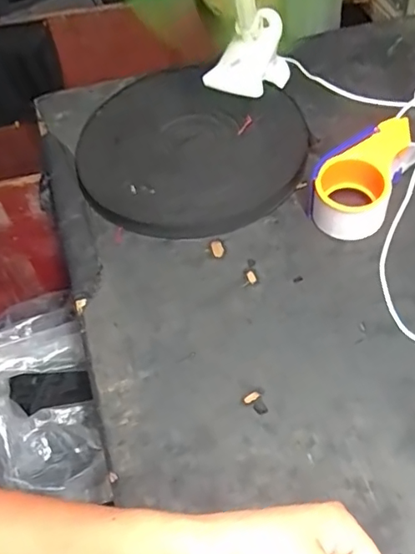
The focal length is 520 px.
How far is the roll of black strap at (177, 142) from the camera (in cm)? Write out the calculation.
Edge pixels: (74, 153), (307, 152)
Actual size ~ 28.9 cm
Size in the image = sqrt((307 - 74)**2 + (153 - 152)**2) = 233 px
Depth = focal length * actual size / size in the image = 520 * 28.9 / 233 = 64.5 cm
